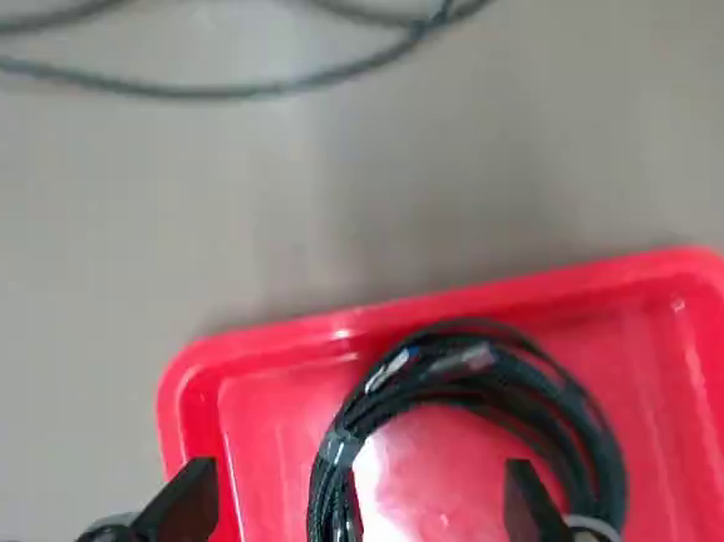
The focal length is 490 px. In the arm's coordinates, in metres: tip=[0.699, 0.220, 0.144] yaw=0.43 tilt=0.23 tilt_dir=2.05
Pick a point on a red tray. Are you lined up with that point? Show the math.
Red tray: at (658, 331)
Where the gripper would land: (382, 421)
Gap right in the image ≈ 0.165 m
Gap up in the image ≈ 0.050 m
Image right, in the arm's axes = (cos(yaw), sin(yaw)) = (cos(0.43), sin(0.43)) = (0.909, 0.417)
Image up, in the arm's axes = (-sin(yaw), cos(yaw)) = (-0.417, 0.909)
Move = gap right × image right + gap up × image up = 0.165 × (0.909, 0.417) + 0.050 × (-0.417, 0.909) = (0.129, 0.114) m
New position = tip + move = (0.699, 0.220) + (0.129, 0.114) = (0.828, 0.334) m
Length of the move = √(0.129² + 0.114²) = 0.172 m
Lined up (within 0.02 m)? 0.172 ≥ 0.02, so no
